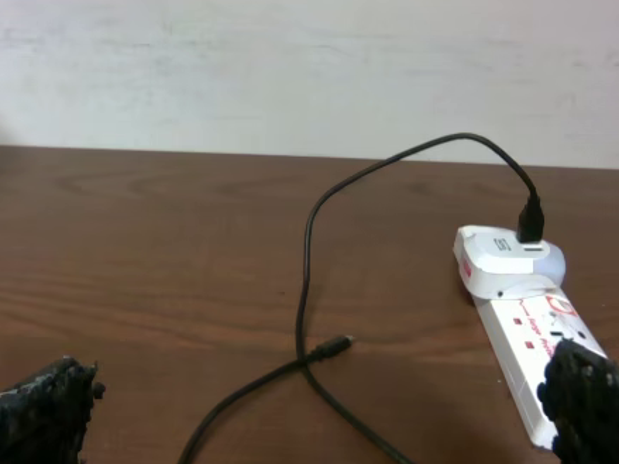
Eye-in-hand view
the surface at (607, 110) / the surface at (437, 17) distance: 24 cm
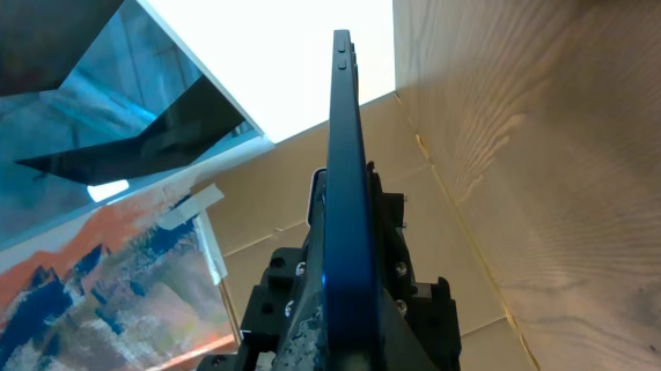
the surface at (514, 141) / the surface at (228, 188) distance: 70 cm
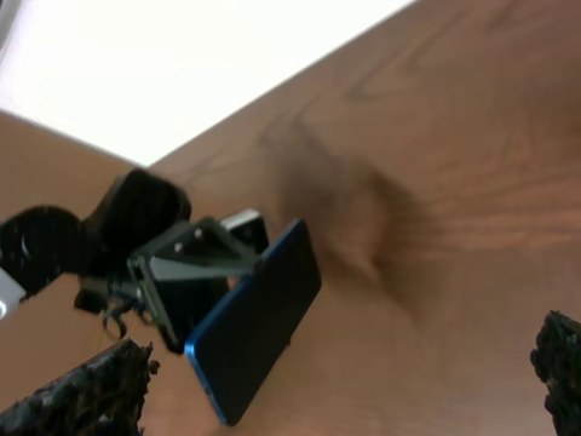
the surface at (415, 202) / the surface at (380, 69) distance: 20 cm
